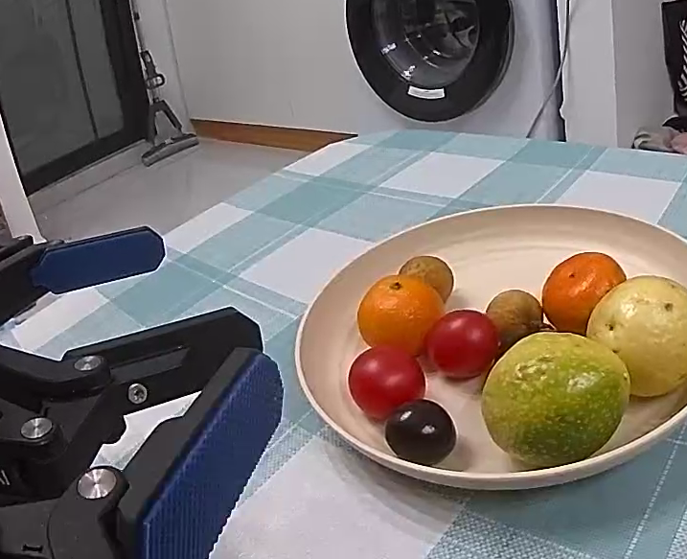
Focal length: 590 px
- distant one of the spot at pixel (351, 548), the spot at pixel (191, 523): The spot at pixel (351, 548)
- the spot at pixel (631, 257) z distance from camera: 11 in
- further back: the spot at pixel (302, 411) or the spot at pixel (72, 174): The spot at pixel (72, 174)
- the spot at pixel (631, 257)–the spot at pixel (72, 174) distance: 95 in
- the spot at pixel (348, 300) depth estimate: 12 in
- distance the spot at pixel (599, 235) to the spot at pixel (351, 548): 8 in
- the spot at pixel (599, 235) depth: 12 in
